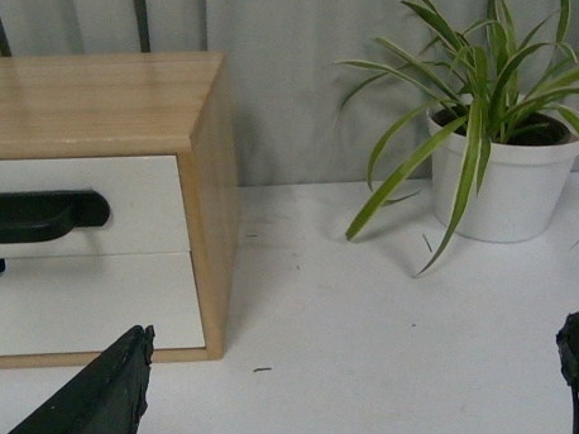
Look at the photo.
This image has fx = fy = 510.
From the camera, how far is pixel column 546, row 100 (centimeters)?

Roughly 55.6 centimeters.

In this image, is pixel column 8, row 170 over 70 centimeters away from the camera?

No.

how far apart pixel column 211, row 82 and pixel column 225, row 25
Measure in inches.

Roughly 6.7 inches.

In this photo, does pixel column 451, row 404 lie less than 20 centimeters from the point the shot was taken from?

No.

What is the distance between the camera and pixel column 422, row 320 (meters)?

Roughly 0.481 meters.

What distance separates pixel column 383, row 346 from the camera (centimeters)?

Roughly 45.3 centimeters.

